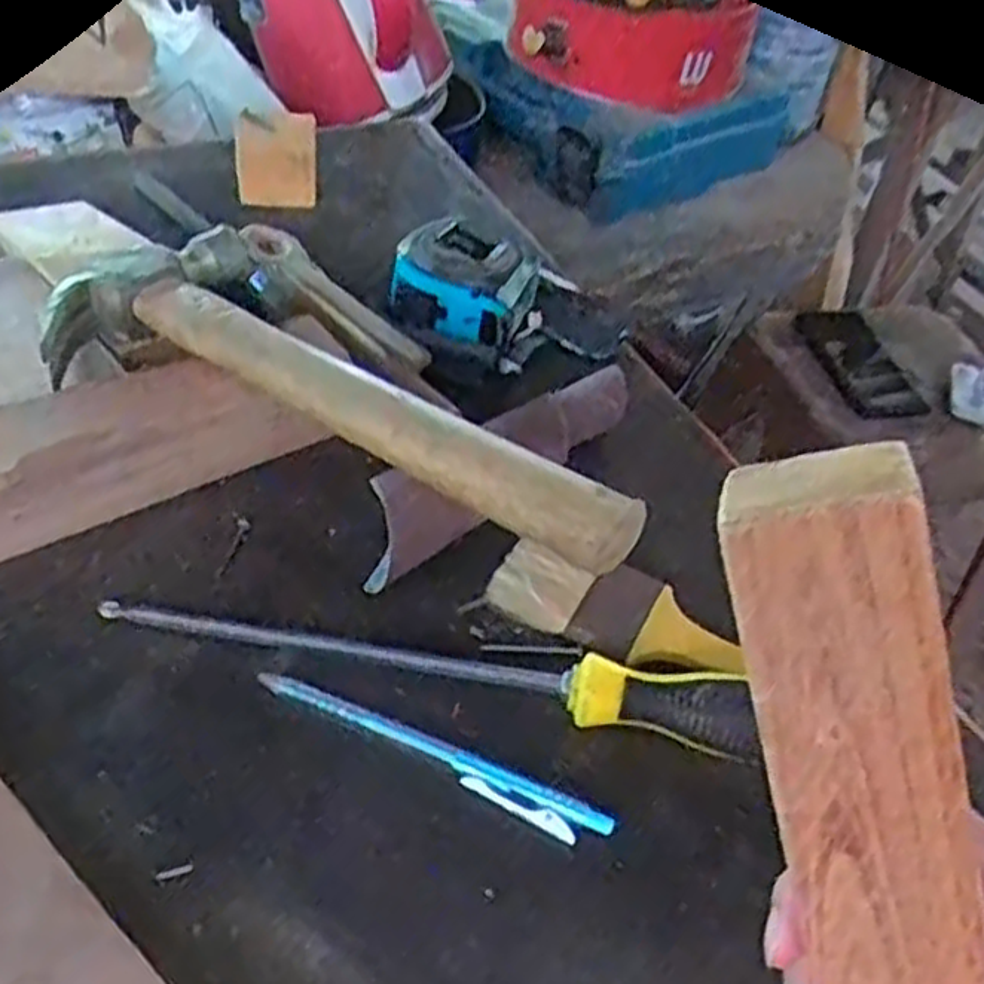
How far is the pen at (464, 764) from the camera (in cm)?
37.0
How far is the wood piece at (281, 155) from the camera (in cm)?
61.7
